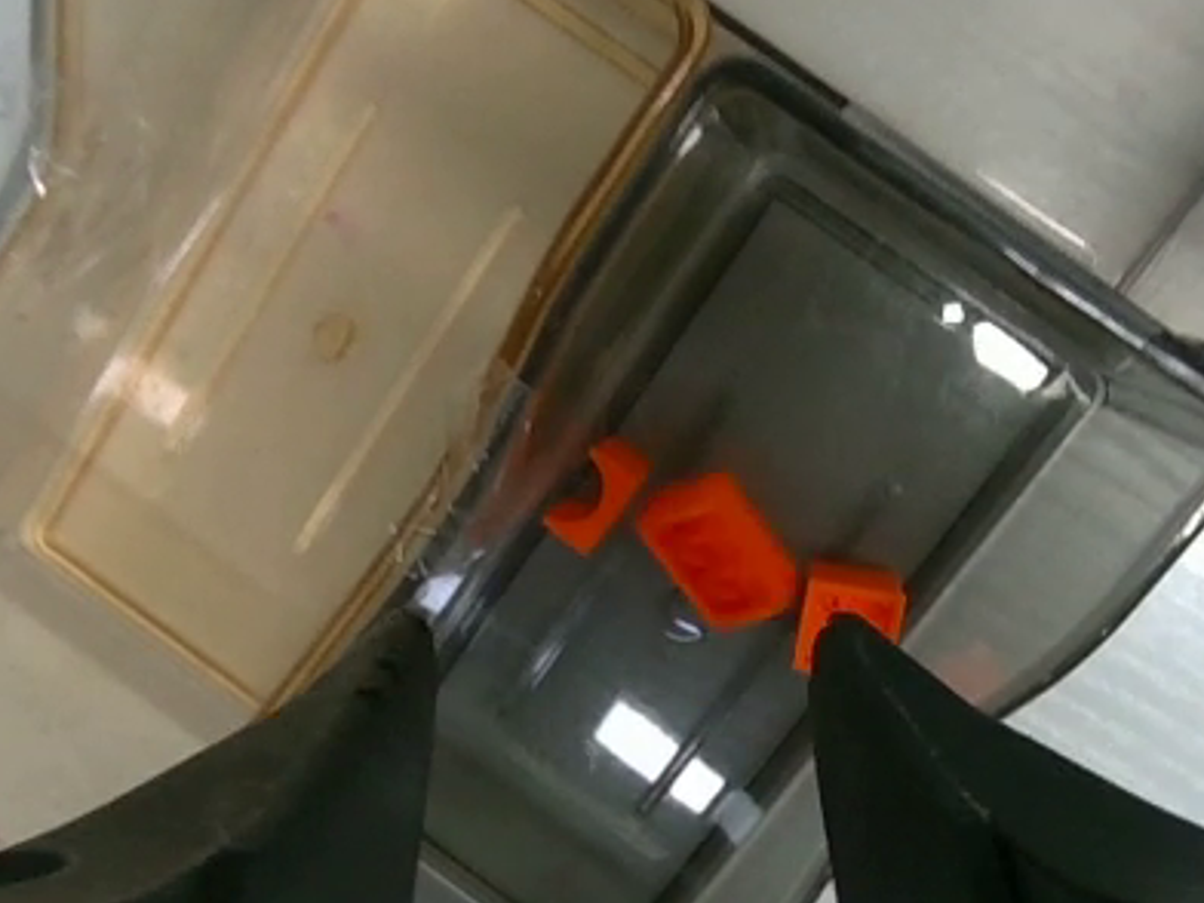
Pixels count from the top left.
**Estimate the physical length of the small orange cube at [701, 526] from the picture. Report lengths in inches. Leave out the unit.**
1.1

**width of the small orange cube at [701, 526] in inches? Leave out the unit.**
0.7

